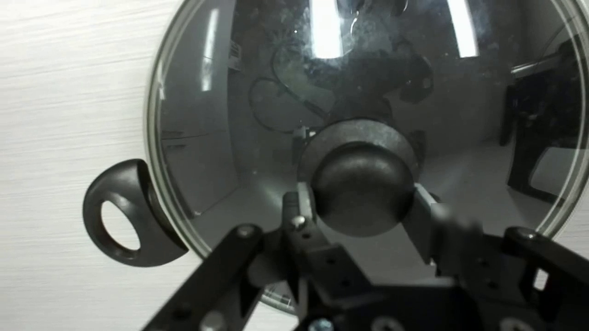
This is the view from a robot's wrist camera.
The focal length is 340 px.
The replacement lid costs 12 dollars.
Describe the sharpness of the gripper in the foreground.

Somewhat blurry

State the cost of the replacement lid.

The replacement lid costs 12 dollars.

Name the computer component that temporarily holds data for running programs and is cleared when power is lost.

That component is RAM, or random-access memory.

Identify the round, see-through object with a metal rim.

It is a glass lid.

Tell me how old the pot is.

I can't tell the pot's age from the photo.

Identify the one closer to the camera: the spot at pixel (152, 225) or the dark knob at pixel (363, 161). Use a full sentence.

Checking the spot at pixel (152, 225) against the dark knob at pixel (363, 161), the one with less depth is the dark knob.

